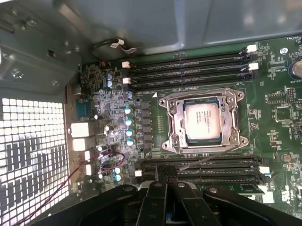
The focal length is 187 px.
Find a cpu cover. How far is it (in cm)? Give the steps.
Pixel: (231, 123)
Opposite edges: (168, 124), (237, 118)
Size in the image = √((237 − 168)² + (124 − 118)²) = 69 px
Actual size ≈ 8.2 cm
Distance from the camera = focal length × actual size ÷ size in the image = 187 × 8.2 ÷ 69 = 22.2 cm
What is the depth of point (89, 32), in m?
0.177
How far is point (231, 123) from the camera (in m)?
0.217
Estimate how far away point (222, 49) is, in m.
0.223
